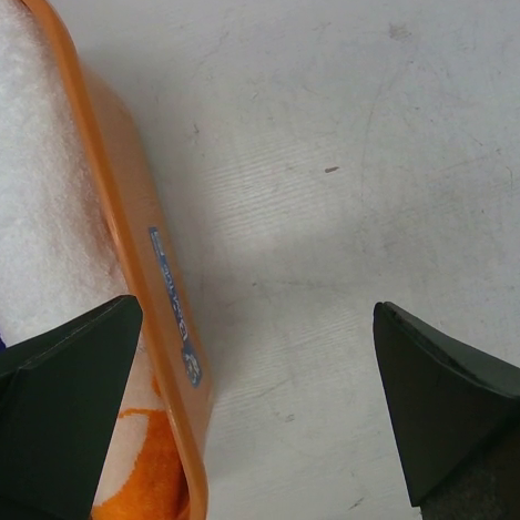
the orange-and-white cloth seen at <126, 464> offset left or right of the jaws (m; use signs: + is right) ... -0.08
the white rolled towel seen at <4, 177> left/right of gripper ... left
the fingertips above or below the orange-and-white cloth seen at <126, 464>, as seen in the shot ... above
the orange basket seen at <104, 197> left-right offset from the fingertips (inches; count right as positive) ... -3
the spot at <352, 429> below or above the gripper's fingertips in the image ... below
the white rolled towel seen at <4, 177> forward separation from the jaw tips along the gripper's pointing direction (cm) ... 9
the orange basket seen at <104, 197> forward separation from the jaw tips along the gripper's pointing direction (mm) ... 85
